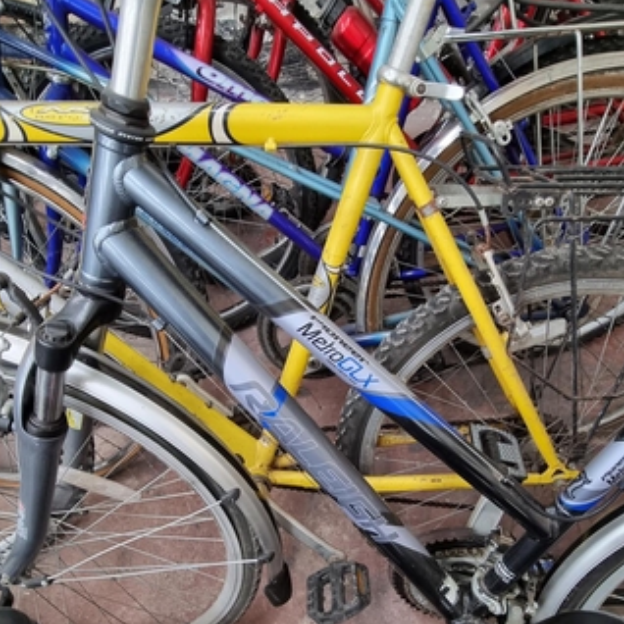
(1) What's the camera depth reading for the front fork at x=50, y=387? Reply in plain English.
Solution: 82.0 centimeters, roughly.
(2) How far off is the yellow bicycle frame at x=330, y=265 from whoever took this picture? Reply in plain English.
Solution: I'd say 95.5 centimeters.
